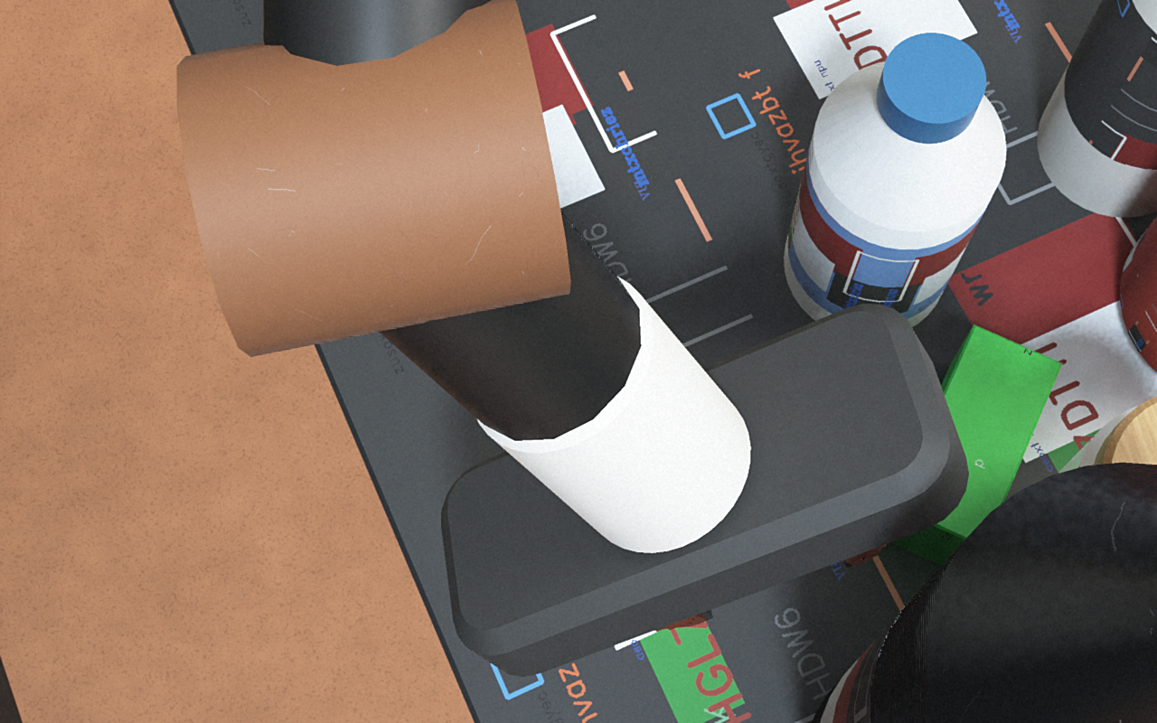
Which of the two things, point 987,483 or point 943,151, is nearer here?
point 943,151

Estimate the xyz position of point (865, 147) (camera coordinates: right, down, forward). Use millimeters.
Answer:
(87, -65, 497)

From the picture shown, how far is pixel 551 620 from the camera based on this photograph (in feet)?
1.327

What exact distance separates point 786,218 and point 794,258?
1.41 inches

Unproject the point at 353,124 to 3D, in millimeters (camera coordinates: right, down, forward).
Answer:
(-38, -40, 278)

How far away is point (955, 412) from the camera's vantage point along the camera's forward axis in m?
0.544

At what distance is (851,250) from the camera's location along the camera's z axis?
53.2cm

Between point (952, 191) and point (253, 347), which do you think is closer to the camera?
point (253, 347)

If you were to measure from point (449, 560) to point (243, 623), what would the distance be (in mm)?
976

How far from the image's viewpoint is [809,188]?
53.3cm

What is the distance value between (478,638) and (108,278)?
113.3cm

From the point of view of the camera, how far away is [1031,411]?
543 mm

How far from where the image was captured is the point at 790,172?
620 mm

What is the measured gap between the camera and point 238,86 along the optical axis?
28.2 centimetres

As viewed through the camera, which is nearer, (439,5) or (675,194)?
(439,5)

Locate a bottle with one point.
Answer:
[895,181]

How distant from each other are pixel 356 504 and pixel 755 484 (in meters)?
1.026

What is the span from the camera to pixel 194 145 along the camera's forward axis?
0.909 feet
